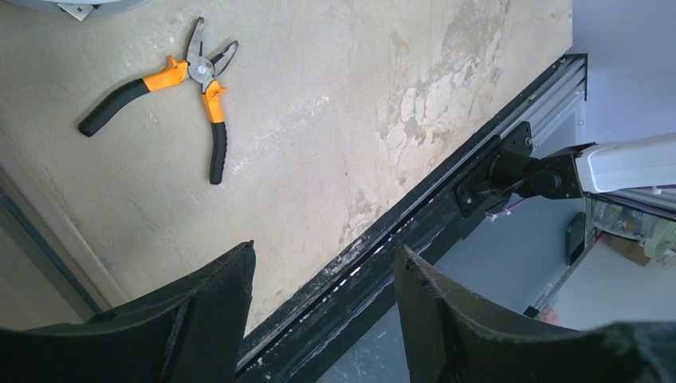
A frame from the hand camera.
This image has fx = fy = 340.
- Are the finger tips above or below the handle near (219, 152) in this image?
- In the image, the finger tips are below the handle near (219, 152).
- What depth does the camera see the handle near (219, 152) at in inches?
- 12.5 inches from the camera.
